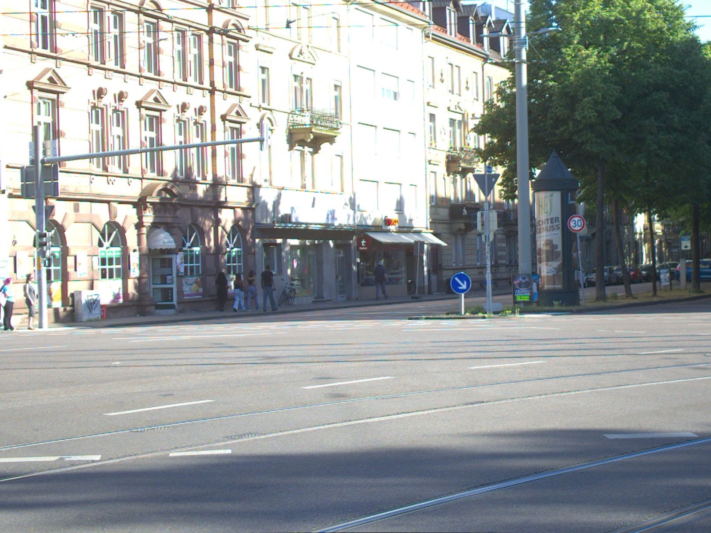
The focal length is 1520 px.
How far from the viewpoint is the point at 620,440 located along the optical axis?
38.4ft

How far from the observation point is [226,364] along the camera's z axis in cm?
2163

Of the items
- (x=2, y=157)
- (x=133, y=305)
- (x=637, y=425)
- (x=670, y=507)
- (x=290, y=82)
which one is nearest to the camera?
(x=670, y=507)

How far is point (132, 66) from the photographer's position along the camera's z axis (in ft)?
183

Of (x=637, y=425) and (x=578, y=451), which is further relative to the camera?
(x=637, y=425)

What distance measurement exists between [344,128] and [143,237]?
54.8 feet

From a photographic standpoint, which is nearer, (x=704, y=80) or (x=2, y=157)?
(x=2, y=157)

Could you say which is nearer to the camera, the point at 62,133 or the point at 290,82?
the point at 62,133

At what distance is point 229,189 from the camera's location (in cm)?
6267

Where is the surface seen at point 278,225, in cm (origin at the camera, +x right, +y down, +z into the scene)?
(-329, -176, 6555)

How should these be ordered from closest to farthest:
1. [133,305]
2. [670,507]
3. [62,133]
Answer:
[670,507]
[62,133]
[133,305]

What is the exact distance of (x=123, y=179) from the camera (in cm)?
5516

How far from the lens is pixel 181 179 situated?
58.4 m

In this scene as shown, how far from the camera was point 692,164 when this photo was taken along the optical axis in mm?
62025

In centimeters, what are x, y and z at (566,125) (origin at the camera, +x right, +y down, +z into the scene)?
(778, -515, 5595)

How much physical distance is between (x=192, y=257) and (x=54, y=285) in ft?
40.9

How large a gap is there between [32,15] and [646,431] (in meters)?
40.9

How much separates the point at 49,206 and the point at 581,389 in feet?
111

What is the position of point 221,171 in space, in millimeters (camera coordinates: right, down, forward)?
(-5474, -3852, 62300)

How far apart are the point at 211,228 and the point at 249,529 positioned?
53770 mm

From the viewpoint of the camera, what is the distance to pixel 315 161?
232 feet

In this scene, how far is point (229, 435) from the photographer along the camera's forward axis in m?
13.0

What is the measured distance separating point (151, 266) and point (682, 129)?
20.3 metres
